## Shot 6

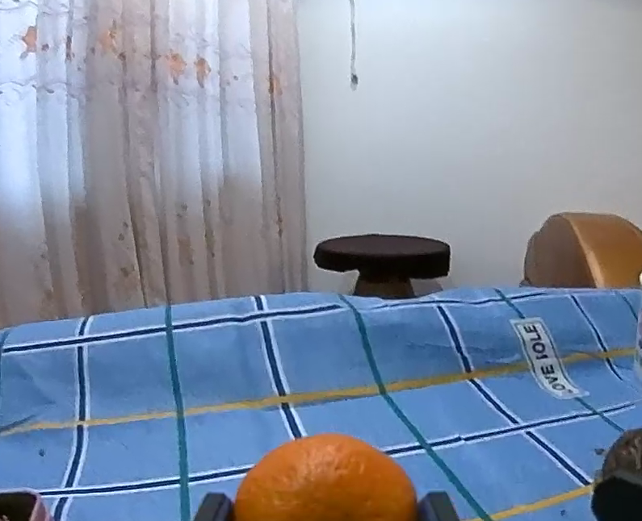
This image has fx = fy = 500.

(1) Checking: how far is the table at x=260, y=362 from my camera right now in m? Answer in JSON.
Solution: {"estimate_m": 0.37}
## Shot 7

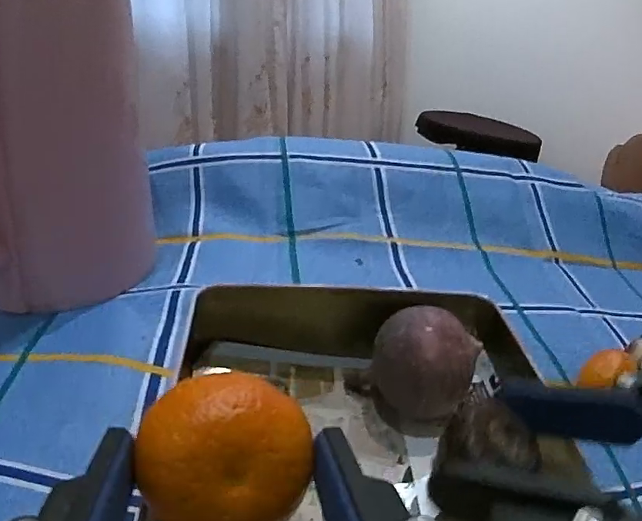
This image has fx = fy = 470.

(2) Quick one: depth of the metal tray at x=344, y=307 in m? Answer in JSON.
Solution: {"estimate_m": 0.23}
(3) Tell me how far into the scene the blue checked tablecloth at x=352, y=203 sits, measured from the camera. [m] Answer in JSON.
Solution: {"estimate_m": 0.39}
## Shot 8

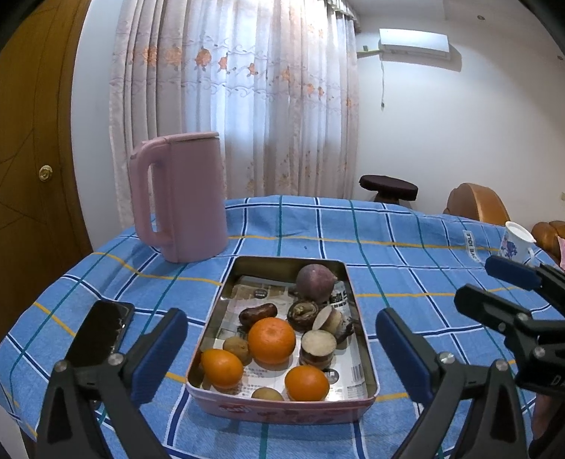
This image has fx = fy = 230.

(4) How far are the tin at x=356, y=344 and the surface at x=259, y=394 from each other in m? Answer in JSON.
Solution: {"estimate_m": 0.11}
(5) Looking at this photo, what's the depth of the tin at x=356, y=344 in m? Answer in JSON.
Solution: {"estimate_m": 0.20}
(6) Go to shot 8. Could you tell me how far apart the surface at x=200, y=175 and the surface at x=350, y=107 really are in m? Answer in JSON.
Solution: {"estimate_m": 2.35}
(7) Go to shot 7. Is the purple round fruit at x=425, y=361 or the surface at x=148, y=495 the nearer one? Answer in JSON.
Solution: {"estimate": "surface at x=148, y=495"}
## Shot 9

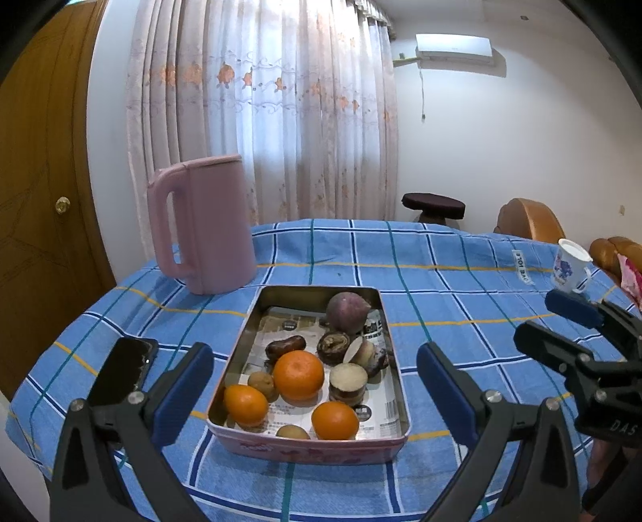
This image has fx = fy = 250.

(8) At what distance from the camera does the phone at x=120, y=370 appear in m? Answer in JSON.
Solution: {"estimate_m": 0.21}
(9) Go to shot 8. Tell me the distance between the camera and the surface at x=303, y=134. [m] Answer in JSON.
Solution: {"estimate_m": 1.63}
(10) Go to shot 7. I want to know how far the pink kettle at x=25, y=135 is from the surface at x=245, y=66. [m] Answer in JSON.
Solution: {"estimate_m": 1.19}
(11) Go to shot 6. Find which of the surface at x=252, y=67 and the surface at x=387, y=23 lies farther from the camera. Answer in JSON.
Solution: {"estimate": "surface at x=387, y=23"}
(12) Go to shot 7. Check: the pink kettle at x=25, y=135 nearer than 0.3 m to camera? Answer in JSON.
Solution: {"estimate": true}
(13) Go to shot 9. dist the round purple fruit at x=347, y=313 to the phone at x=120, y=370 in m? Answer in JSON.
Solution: {"estimate_m": 0.28}
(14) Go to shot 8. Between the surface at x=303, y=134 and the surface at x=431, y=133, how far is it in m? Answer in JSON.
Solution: {"estimate_m": 1.56}
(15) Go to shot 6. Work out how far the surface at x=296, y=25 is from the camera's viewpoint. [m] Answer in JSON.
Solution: {"estimate_m": 2.44}
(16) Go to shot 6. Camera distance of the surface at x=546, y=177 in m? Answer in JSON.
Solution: {"estimate_m": 2.35}
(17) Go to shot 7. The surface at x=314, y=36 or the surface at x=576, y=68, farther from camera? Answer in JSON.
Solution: {"estimate": "surface at x=576, y=68"}
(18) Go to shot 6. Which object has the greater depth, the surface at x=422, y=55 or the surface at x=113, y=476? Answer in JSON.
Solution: {"estimate": "surface at x=422, y=55"}
